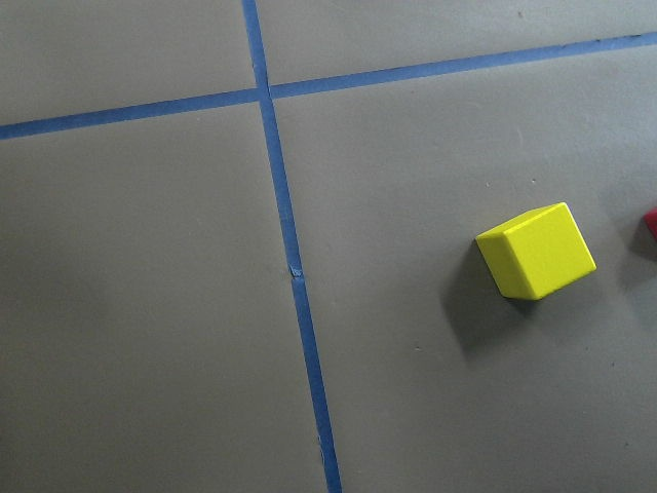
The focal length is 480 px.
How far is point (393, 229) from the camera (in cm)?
35.2
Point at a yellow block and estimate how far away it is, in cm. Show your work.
Pixel: (537, 252)
Opposite edges: (493, 274), (579, 233)
Apparent size = √((579 − 493)² + (274 − 233)²) = 95 px
Physical size ≈ 6.2 cm
Distance from the camera = focal length × physical size / apparent size = 480 × 6.2 / 95 = 31.3 cm
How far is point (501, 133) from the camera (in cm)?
36.3
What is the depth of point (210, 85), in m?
0.346
